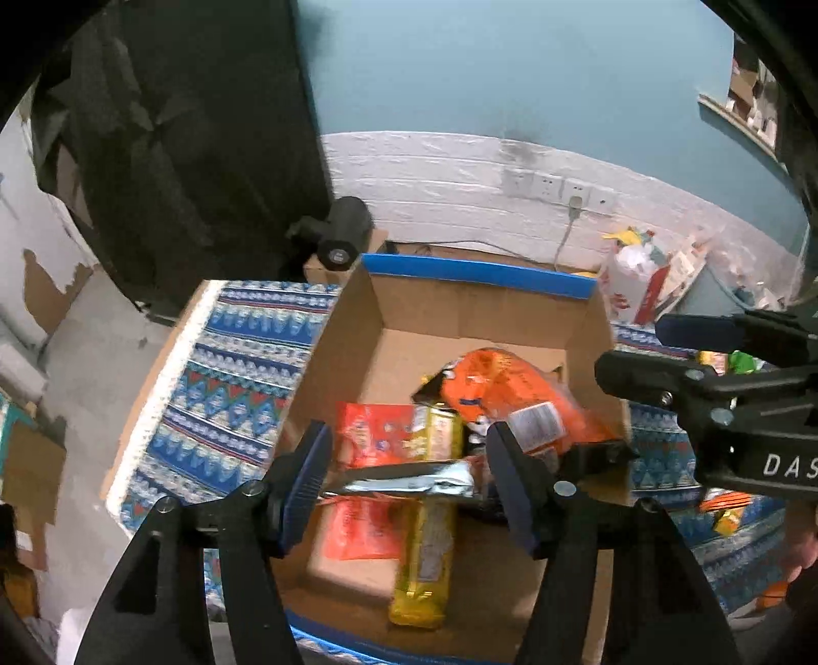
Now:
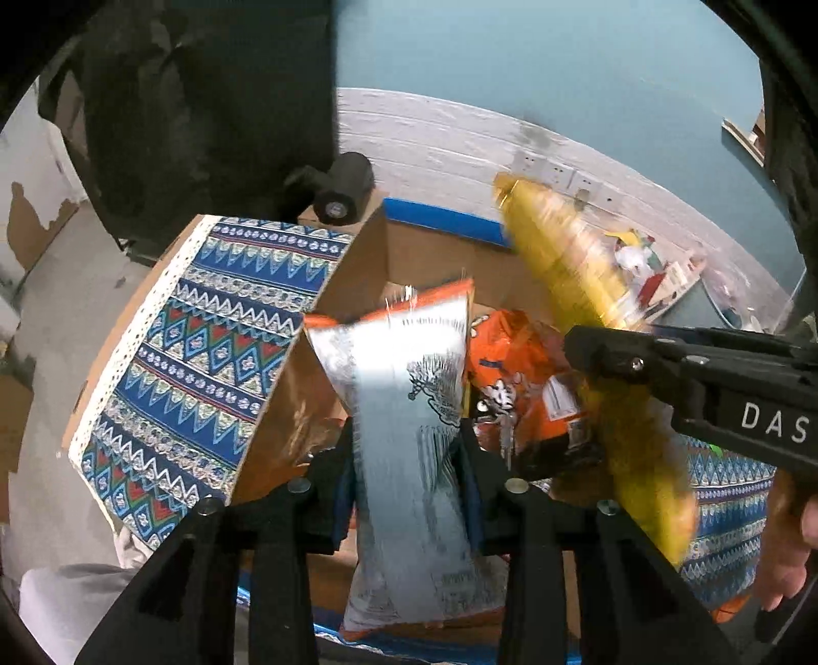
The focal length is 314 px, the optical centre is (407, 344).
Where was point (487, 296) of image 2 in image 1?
[478, 330]
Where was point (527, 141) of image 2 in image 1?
[513, 158]
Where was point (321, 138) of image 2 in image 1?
[315, 187]
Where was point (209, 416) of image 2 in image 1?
[233, 467]
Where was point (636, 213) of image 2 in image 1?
[632, 209]
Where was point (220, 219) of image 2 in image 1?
[225, 283]
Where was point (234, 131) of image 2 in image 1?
[228, 196]
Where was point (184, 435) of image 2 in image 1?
[212, 485]
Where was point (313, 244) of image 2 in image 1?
[312, 301]
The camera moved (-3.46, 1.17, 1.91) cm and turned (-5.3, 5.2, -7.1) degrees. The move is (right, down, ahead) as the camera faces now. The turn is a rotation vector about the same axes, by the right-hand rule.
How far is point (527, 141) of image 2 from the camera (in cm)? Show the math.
Match in image 1: (513, 158)
Lens distortion: too large to triangulate
Estimated depth ≈ 64.1 cm
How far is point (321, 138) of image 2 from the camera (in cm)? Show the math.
Match in image 1: (315, 187)
Lens distortion: too large to triangulate
Estimated depth ≈ 68.3 cm
